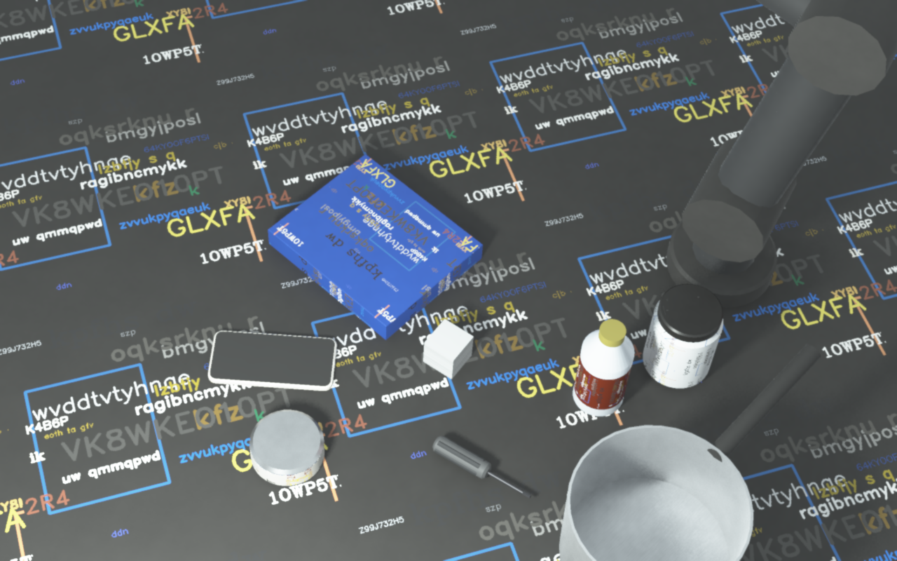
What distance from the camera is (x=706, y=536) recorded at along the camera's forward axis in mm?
1826

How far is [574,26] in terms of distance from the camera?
2.28m

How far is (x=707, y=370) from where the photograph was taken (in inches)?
76.25

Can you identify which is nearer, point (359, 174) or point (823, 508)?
point (823, 508)

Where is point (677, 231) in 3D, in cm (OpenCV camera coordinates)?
(29.0, -6.3, 203.6)

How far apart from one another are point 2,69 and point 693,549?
1.12 metres

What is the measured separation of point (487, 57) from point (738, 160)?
1.686ft

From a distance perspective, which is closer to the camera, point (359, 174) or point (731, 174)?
point (731, 174)

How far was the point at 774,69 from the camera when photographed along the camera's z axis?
2.25m

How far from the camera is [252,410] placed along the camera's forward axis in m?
1.90

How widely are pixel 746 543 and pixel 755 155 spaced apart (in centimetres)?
43.5

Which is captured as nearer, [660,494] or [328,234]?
[660,494]

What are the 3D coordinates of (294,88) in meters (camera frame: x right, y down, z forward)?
(-0.210, -0.262, 2.192)

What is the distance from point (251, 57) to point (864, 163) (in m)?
0.84

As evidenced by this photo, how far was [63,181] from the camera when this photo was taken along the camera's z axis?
6.833 feet

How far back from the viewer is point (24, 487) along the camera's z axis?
5.999 ft

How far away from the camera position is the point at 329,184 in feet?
6.76
